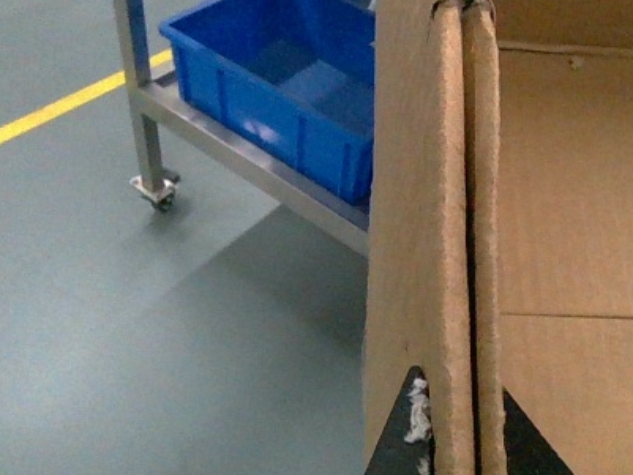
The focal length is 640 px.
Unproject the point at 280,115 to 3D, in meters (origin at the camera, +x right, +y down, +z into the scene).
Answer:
(-0.056, -0.196, 1.045)

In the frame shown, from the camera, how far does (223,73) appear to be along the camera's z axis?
3.542 ft

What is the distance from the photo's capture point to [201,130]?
3.770ft

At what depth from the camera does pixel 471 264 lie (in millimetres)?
78

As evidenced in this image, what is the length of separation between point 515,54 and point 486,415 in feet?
0.970

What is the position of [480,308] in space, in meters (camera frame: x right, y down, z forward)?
(0.020, 0.009, 0.076)

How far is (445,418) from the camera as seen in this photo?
0.237 feet

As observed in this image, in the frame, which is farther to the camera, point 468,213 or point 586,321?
point 586,321

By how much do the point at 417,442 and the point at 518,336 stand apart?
0.691ft

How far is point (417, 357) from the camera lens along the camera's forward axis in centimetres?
8.9

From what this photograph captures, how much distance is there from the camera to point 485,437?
0.240 ft

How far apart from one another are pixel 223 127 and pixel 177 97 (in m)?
0.122

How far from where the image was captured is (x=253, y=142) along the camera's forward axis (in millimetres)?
1125

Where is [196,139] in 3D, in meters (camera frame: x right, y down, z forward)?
(-0.210, -0.175, 1.172)

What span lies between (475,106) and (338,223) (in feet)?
3.129

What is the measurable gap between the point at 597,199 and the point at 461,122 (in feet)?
0.810

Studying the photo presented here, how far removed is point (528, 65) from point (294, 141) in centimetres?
74.5

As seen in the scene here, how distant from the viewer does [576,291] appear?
278 millimetres

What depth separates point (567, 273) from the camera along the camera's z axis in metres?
0.282

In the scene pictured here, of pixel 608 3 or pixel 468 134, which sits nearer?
pixel 468 134
